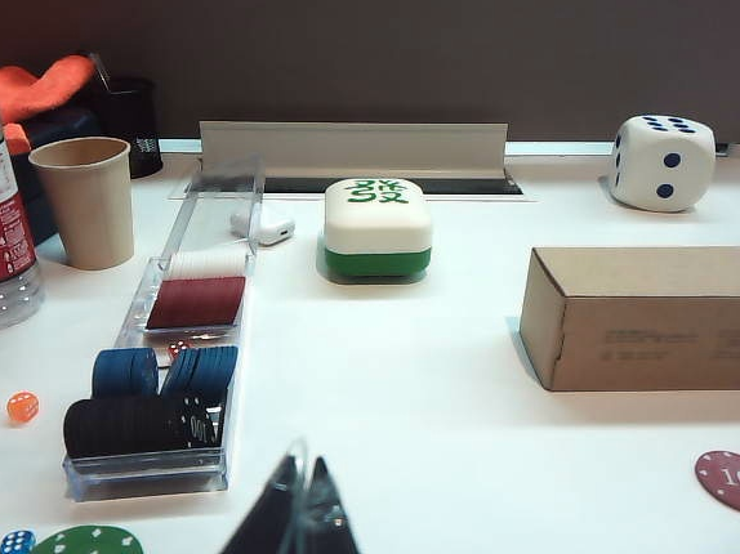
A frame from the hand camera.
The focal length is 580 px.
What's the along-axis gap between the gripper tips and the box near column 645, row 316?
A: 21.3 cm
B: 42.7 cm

A

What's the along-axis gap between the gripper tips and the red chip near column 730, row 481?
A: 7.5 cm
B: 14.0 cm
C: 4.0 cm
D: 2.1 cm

B

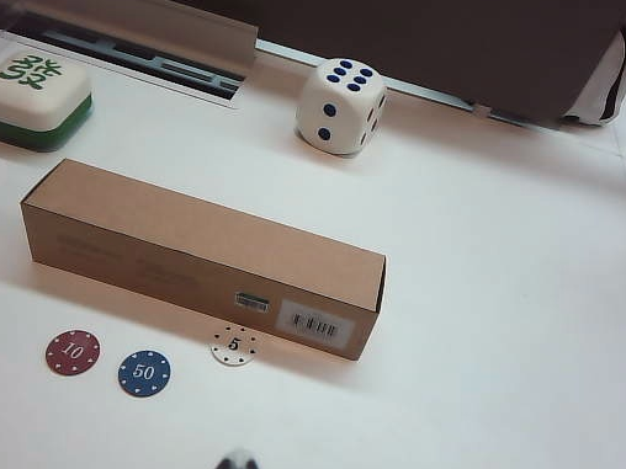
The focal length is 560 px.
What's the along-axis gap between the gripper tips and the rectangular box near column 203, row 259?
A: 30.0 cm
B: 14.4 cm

A

